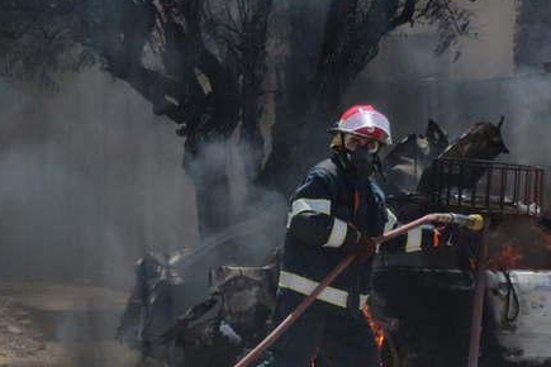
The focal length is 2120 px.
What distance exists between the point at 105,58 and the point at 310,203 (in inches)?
330

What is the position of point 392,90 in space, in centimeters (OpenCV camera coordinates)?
(146, -117, 2655)

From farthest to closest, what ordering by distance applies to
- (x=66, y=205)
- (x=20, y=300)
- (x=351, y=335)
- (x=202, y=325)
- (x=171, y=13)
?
(x=66, y=205) → (x=20, y=300) → (x=171, y=13) → (x=202, y=325) → (x=351, y=335)

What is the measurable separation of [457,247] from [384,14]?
4.80 metres

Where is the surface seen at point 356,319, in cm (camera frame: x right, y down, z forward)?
(42, 70, 1096)

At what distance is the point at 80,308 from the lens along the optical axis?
24.2 m

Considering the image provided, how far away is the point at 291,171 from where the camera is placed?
60.0 ft

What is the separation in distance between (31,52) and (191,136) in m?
2.93

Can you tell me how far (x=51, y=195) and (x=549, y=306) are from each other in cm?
1621

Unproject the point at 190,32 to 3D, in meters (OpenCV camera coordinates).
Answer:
(-0.72, -1.28, 17.86)

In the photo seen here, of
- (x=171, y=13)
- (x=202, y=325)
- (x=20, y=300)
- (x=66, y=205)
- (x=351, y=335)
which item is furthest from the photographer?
(x=66, y=205)

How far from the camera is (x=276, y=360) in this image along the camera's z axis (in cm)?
1068

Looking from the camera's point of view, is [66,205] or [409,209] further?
[66,205]

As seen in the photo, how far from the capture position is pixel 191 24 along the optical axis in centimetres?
1777

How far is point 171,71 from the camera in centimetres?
1856

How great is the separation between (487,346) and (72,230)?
16.4 metres

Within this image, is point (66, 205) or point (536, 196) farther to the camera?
point (66, 205)

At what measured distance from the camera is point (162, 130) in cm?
2971

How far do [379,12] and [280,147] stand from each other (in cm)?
167

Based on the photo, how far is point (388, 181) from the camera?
15.5m

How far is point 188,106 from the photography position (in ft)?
60.3

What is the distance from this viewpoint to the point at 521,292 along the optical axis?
1419cm
